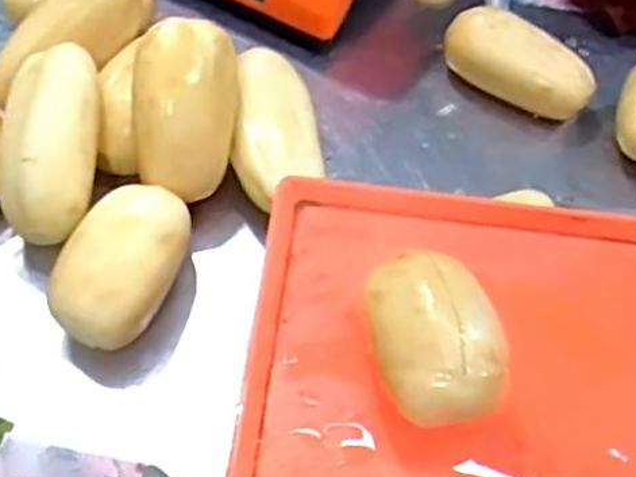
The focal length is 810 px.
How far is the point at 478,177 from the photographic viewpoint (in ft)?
2.47

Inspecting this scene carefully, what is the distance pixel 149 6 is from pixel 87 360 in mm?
340

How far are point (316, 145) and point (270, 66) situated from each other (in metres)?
0.09

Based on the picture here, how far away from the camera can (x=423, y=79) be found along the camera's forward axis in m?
0.83

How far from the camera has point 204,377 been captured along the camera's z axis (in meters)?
0.62

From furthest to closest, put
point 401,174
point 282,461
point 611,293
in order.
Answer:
point 401,174
point 611,293
point 282,461

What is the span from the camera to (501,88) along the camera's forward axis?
30.90 inches

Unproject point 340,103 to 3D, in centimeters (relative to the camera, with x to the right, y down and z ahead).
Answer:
(2.2, -13.1, 79.8)

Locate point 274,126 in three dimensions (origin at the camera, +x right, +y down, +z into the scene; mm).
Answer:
(-37, -95, 689)

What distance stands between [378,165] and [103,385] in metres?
0.32

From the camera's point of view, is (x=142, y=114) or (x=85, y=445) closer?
(x=85, y=445)

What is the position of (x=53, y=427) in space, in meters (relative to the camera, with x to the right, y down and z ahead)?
(-0.192, 0.138, 0.578)

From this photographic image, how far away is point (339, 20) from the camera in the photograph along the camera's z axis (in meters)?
0.81

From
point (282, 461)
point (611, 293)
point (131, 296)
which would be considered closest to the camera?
point (282, 461)

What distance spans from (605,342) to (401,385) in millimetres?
136

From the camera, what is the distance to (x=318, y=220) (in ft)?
1.82

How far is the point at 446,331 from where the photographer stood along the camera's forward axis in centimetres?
43.5

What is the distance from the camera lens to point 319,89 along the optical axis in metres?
0.80

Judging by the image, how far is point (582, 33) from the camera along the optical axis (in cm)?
90.0

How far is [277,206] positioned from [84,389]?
0.684ft

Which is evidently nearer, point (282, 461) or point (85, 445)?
point (282, 461)

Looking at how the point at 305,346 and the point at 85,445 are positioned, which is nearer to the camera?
the point at 305,346

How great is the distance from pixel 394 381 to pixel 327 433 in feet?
0.18
